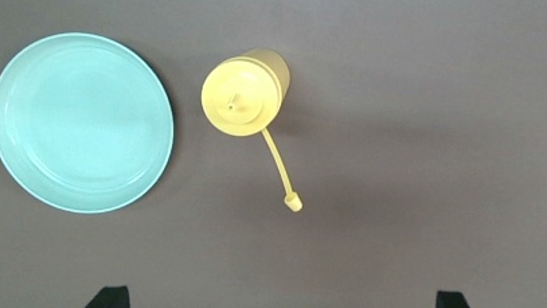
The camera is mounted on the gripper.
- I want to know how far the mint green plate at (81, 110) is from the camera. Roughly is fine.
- 57 cm
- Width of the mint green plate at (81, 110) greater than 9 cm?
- Yes
